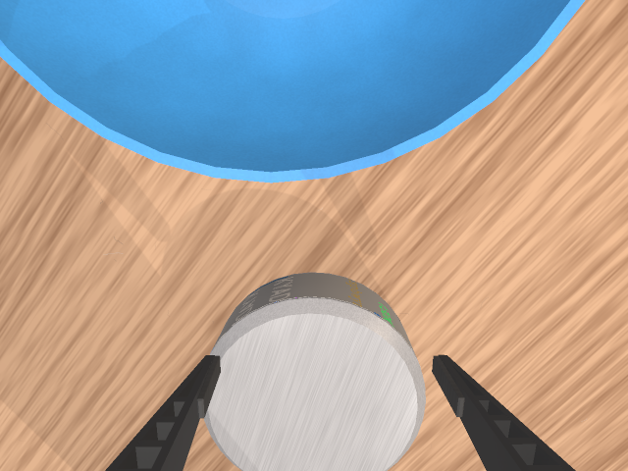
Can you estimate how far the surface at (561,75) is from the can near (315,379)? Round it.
6 in

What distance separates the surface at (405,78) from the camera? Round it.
5 in

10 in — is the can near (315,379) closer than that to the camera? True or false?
true

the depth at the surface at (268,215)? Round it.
6 in

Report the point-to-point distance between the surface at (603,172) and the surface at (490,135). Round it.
2 in

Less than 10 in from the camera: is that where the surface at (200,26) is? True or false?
true

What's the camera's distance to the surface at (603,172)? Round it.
6 in

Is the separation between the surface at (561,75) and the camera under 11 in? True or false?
true

